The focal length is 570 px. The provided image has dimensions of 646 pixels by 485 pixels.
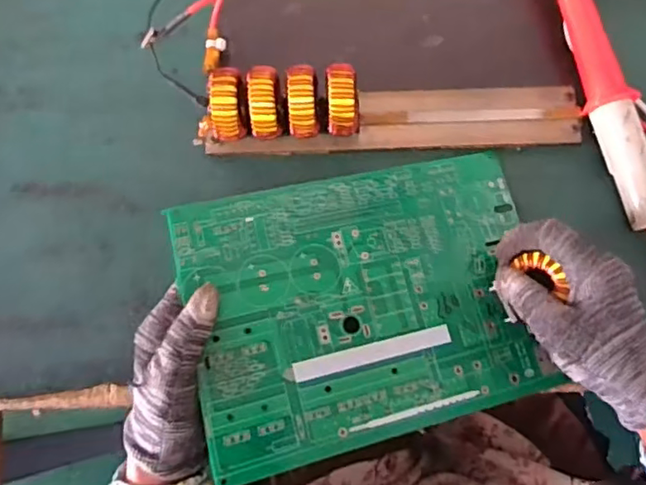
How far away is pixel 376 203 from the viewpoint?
0.42 meters

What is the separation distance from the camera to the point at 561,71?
453 millimetres

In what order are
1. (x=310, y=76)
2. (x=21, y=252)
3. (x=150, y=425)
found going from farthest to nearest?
1. (x=21, y=252)
2. (x=310, y=76)
3. (x=150, y=425)

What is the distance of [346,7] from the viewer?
478mm

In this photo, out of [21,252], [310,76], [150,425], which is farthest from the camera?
[21,252]

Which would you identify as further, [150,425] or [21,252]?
[21,252]

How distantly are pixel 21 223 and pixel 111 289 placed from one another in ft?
0.29

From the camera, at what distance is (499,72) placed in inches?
18.07

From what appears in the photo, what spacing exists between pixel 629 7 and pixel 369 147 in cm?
27.3

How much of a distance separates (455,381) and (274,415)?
0.12m

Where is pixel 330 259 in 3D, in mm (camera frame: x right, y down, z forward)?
(6, 12, 403)

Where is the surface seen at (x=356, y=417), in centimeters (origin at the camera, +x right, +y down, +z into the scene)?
(2.2, 11.3, 37.9)

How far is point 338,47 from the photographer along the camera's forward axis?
475 millimetres

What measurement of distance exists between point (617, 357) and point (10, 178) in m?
0.46

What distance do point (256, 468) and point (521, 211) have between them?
270 millimetres

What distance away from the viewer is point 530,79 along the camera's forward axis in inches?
17.89

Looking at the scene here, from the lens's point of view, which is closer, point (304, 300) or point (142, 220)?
point (304, 300)

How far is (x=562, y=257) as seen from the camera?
362 mm

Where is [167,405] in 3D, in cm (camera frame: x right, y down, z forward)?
(-9.2, 9.6, 35.2)

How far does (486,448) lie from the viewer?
0.52 m

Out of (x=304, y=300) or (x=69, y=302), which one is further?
(x=69, y=302)

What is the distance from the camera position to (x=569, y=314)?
34.7 centimetres

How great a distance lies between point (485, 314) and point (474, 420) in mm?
191
